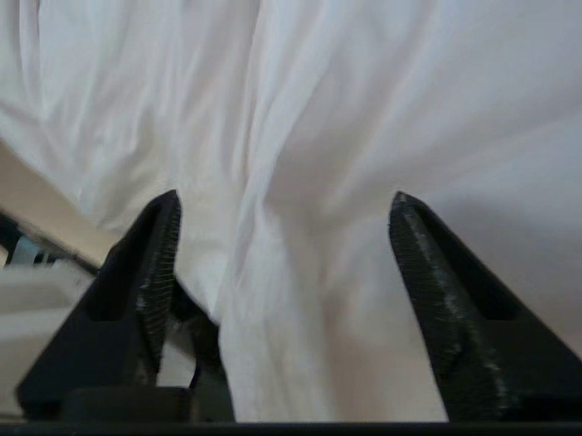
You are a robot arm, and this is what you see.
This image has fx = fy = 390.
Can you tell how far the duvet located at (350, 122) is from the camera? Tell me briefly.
The duvet located at (350, 122) lies at roughly 10.2 inches from the camera.
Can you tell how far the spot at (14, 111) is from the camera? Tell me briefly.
The spot at (14, 111) lies at roughly 18.3 inches from the camera.
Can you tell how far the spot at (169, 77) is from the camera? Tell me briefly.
The spot at (169, 77) lies at roughly 13.5 inches from the camera.
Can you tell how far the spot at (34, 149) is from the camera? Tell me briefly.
The spot at (34, 149) lies at roughly 19.0 inches from the camera.
